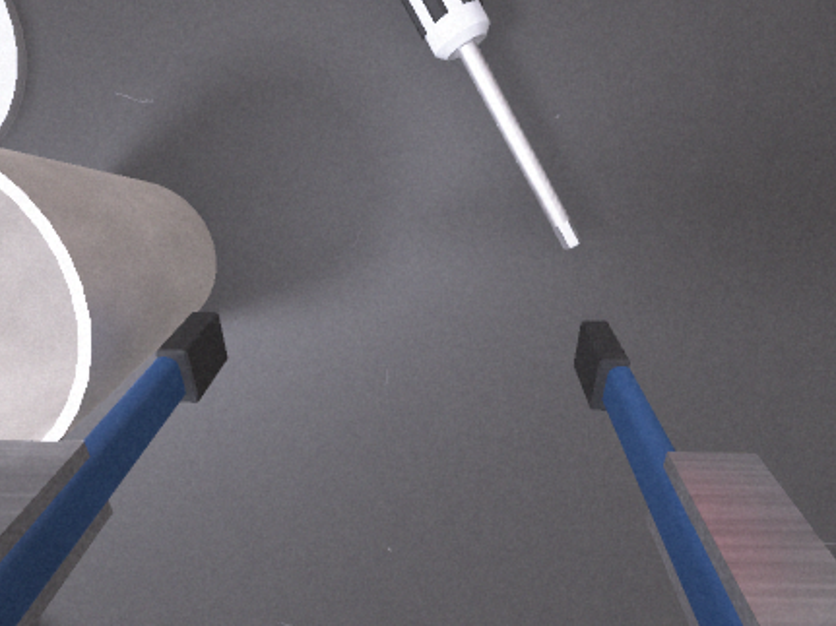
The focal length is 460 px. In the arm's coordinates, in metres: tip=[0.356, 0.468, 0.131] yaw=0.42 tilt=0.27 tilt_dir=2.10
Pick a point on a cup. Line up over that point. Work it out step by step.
Cup: at (24, 295)
Going straight down, the gripper lands at: (421, 281)
Error right in the picture ≈ -0.147 m
Error up in the picture ≈ -0.005 m
Picture right, in the arm's axes = (cos(yaw), sin(yaw)) = (cos(0.42), sin(0.42)) = (0.913, 0.408)
Picture up, in the arm's axes = (-sin(yaw), cos(yaw)) = (-0.408, 0.913)
Move = error right * picture right + error up * picture up = -0.147 * (0.913, 0.408) + (-0.005) * (-0.408, 0.913) = (-0.132, -0.065) m
New position = tip + move = (0.356, 0.468) + (-0.132, -0.065) = (0.224, 0.403) m
Length of the move = sqrt((-0.132)^2 + (-0.065)^2) = 0.147 m
Lined up already (within 0.02 m)? 0.147 >= 0.02, so no
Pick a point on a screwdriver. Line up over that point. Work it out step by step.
Screwdriver: at (449, 16)
Going straight down, the gripper lands at: (421, 281)
Error right in the picture ≈ 0.009 m
Error up in the picture ≈ 0.096 m
Picture right, in the arm's axes = (cos(yaw), sin(yaw)) = (cos(0.42), sin(0.42)) = (0.913, 0.408)
Picture up, in the arm's axes = (-sin(yaw), cos(yaw)) = (-0.408, 0.913)
Move = error right * picture right + error up * picture up = 0.009 * (0.913, 0.408) + 0.096 * (-0.408, 0.913) = (-0.031, 0.091) m
New position = tip + move = (0.356, 0.468) + (-0.031, 0.091) = (0.325, 0.559) m
Length of the move = sqrt((-0.031)^2 + 0.091^2) = 0.096 m
Lined up already (within 0.02 m)? 0.096 >= 0.02, so no
